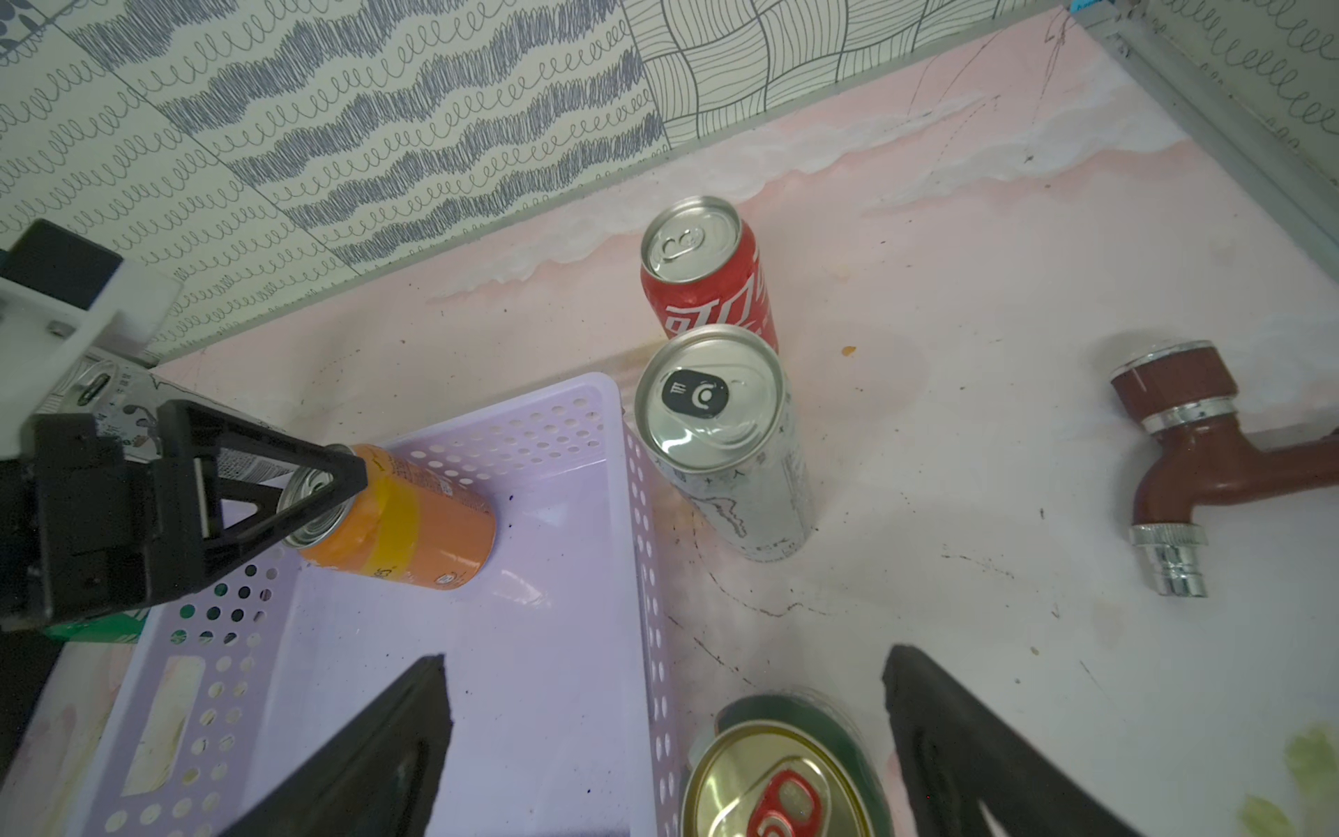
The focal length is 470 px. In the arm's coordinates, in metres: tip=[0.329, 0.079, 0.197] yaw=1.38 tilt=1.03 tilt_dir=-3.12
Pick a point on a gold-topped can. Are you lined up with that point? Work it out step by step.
Gold-topped can: at (787, 775)
Going straight down, the gripper lands at: (739, 690)
Offset right in the picture ≈ 0.014 m
Offset up in the picture ≈ -0.020 m
Picture right, in the arm's axes = (cos(yaw), sin(yaw)) = (cos(1.38), sin(1.38)) = (0.190, 0.982)
Picture up, in the arm's axes = (-sin(yaw), cos(yaw)) = (-0.982, 0.190)
Move = offset right × picture right + offset up × picture up = 0.014 × (0.190, 0.982) + (-0.020) × (-0.982, 0.190) = (0.022, 0.010) m
New position = tip + move = (0.329, 0.079) + (0.022, 0.010) = (0.351, 0.089) m
Length of the move = √(0.022² + 0.010²) = 0.024 m
Lined up (within 0.02 m)? 0.024 ≥ 0.02, so no
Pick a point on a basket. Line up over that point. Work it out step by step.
Basket: at (508, 405)
Going straight down, the gripper lands at: (739, 690)
Offset right in the picture ≈ -0.131 m
Offset up in the picture ≈ 0.138 m
Picture right, in the arm's axes = (cos(yaw), sin(yaw)) = (cos(1.38), sin(1.38)) = (0.190, 0.982)
Picture up, in the arm's axes = (-sin(yaw), cos(yaw)) = (-0.982, 0.190)
Move = offset right × picture right + offset up × picture up = -0.131 × (0.190, 0.982) + 0.138 × (-0.982, 0.190) = (-0.160, -0.102) m
New position = tip + move = (0.329, 0.079) + (-0.160, -0.102) = (0.169, -0.023) m
Length of the move = √((-0.160)² + (-0.102)²) = 0.190 m
Lined up already (within 0.02 m)? 0.190 ≥ 0.02, so no
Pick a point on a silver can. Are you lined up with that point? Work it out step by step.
Silver can: at (715, 405)
Going straight down, the gripper lands at: (739, 690)
Offset right in the picture ≈ 0.005 m (as if seen from straight overhead; perspective puts the point's pixel left of the landing spot)
Offset up in the picture ≈ 0.078 m
Picture right, in the arm's axes = (cos(yaw), sin(yaw)) = (cos(1.38), sin(1.38)) = (0.190, 0.982)
Picture up, in the arm's axes = (-sin(yaw), cos(yaw)) = (-0.982, 0.190)
Move = offset right × picture right + offset up × picture up = 0.005 × (0.190, 0.982) + 0.078 × (-0.982, 0.190) = (-0.076, 0.020) m
New position = tip + move = (0.329, 0.079) + (-0.076, 0.020) = (0.253, 0.099) m
Length of the move = √((-0.076)² + 0.020²) = 0.079 m
Lined up (within 0.02 m)? 0.079 ≥ 0.02, so no
